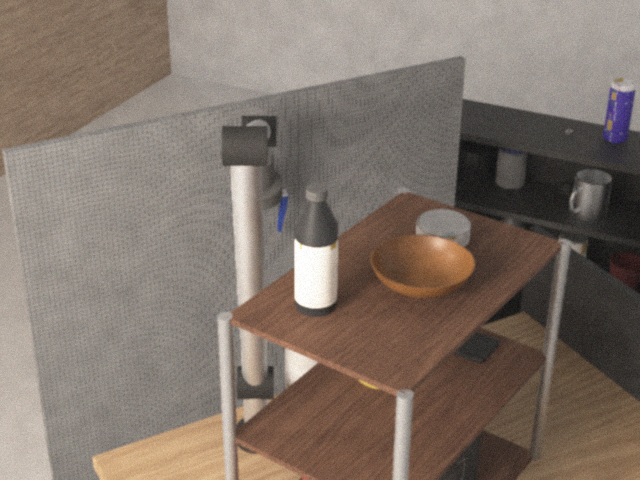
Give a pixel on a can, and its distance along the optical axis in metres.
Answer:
[444,225], 1.715 metres

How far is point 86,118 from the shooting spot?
5.166m

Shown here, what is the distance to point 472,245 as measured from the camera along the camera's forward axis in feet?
5.680

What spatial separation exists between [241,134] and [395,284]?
0.999 ft

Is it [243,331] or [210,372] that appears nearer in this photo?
[243,331]

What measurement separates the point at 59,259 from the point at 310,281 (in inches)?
29.33

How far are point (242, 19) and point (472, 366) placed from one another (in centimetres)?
387.2

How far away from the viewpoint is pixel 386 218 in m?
1.805

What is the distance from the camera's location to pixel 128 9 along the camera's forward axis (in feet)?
17.301

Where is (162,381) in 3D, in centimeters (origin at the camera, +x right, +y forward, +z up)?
(-33.8, 235.1, -30.4)

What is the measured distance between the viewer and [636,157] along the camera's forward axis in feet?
8.708

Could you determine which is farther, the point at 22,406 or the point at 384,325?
the point at 22,406

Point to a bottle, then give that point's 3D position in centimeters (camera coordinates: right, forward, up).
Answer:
(316, 255), at (-0.5, 150.3, -2.1)

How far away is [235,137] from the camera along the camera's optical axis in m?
1.544

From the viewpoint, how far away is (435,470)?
62.91 inches

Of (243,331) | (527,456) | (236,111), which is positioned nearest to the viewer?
(243,331)

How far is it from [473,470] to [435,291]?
1.510 ft

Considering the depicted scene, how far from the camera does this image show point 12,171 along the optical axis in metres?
1.963

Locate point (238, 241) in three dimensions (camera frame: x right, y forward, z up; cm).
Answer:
(-12.5, 167.6, -0.2)
